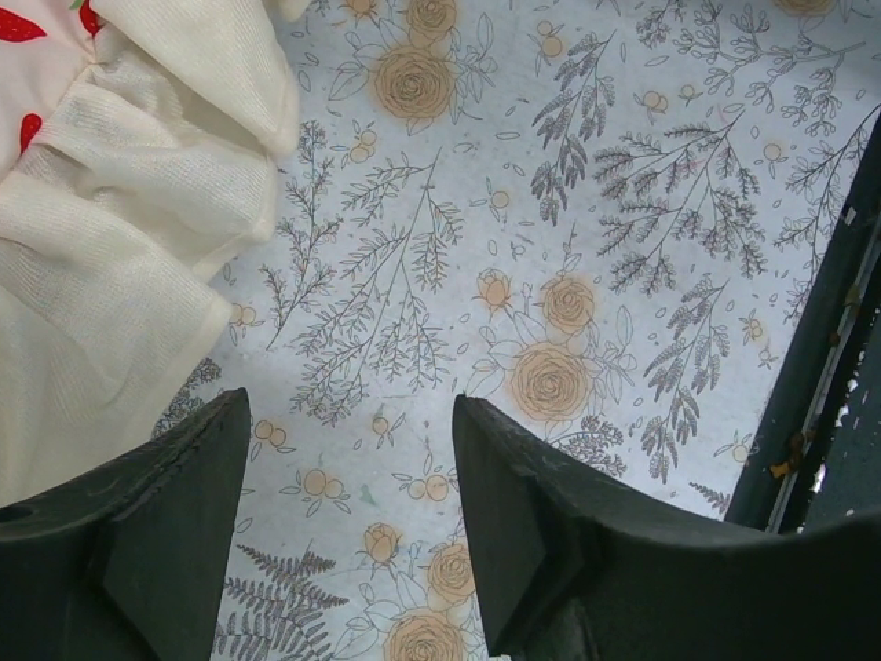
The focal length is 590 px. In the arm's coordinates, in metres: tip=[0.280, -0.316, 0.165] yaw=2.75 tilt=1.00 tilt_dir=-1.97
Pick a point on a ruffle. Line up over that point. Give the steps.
Ruffle: pixel (18, 379)
Where the gripper would land: (354, 411)
Offset right in the picture ≈ -0.088 m
Offset up in the picture ≈ 0.008 m
Picture right, in the arm's axes = (cos(yaw), sin(yaw)) = (cos(2.75), sin(2.75)) = (-0.924, 0.382)
Picture up, in the arm's axes = (-sin(yaw), cos(yaw)) = (-0.382, -0.924)
Move = offset right · picture right + offset up · picture up = -0.088 · (-0.924, 0.382) + 0.008 · (-0.382, -0.924) = (0.078, -0.041) m
Target = tip + move = (0.280, -0.316) + (0.078, -0.041) = (0.358, -0.357) m
Length of the move = √(0.078² + (-0.041)²) = 0.088 m
Lined up before the move (within 0.02 m)? 0.088 ≥ 0.02, so no
